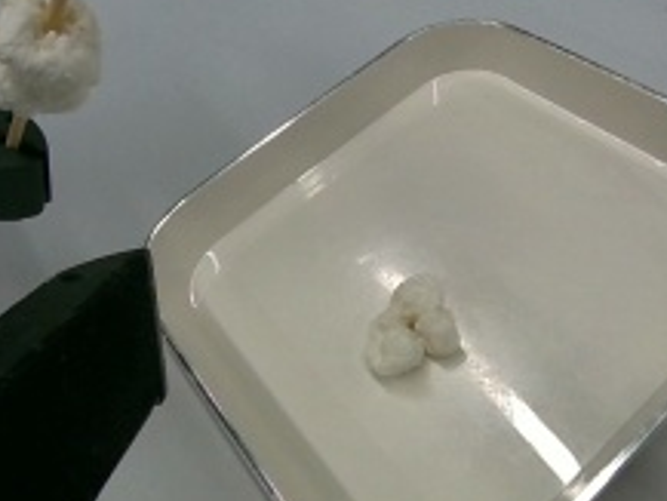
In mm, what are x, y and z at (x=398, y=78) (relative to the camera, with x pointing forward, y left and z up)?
(241, -24, 63)

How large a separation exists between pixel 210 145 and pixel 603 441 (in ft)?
0.596

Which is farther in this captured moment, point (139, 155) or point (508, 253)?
point (139, 155)

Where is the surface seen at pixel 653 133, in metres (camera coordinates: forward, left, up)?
(0.188, -0.095, 0.035)

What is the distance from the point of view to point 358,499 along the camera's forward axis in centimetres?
16.3

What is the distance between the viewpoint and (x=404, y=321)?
0.584 ft

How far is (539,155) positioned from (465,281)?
52mm

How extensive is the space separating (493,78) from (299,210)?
0.277 feet

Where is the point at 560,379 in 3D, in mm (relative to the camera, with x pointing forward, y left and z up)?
(162, -57, -32)

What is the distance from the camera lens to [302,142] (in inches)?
9.19

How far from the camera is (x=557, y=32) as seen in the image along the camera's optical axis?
24.2cm

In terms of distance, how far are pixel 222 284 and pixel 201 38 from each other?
0.493ft

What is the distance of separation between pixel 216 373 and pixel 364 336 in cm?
4.3

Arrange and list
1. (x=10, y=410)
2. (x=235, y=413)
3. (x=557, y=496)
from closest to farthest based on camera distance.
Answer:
(x=10, y=410) → (x=557, y=496) → (x=235, y=413)

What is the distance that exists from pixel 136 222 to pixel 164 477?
10.0cm

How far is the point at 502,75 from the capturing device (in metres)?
0.232

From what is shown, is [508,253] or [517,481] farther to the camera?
[508,253]

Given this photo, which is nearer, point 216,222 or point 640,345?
point 640,345

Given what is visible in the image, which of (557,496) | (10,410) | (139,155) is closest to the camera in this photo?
(10,410)

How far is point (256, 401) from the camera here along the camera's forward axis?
0.188 m

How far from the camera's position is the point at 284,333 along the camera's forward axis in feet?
0.654

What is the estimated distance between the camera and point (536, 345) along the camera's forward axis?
0.556 feet

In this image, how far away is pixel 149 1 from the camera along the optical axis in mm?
356
